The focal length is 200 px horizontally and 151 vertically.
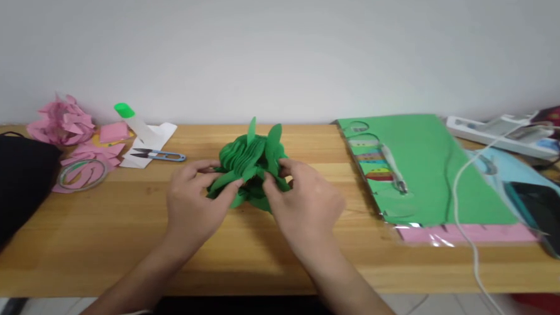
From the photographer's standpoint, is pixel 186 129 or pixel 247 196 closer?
pixel 247 196

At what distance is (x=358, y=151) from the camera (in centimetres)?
44.5

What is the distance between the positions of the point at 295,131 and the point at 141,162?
34.9 cm

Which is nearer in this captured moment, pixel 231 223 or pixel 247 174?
pixel 247 174

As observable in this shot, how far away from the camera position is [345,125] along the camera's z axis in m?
0.49

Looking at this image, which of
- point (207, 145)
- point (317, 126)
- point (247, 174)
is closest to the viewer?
point (247, 174)

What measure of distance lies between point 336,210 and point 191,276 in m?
0.26

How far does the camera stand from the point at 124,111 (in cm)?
28.2

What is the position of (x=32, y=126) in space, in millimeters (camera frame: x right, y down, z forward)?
(-454, -73, 282)

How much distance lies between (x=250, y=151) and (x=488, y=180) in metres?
0.46

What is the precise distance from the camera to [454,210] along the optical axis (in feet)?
1.26

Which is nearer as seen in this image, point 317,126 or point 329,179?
point 329,179

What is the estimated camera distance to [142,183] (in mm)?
337

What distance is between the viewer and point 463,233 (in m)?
0.36

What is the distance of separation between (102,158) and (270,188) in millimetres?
363

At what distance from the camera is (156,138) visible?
0.37 m

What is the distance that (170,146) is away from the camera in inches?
15.23

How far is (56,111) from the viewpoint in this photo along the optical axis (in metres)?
0.29

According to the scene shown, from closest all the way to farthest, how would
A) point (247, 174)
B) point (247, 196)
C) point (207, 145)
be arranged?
point (247, 174)
point (247, 196)
point (207, 145)

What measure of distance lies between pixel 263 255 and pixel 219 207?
159 mm

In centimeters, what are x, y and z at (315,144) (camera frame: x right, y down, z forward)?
(7.5, -3.8, 46.1)

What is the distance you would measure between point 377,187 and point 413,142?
0.534 feet

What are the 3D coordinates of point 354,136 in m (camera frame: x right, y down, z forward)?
(0.158, -0.063, 0.472)
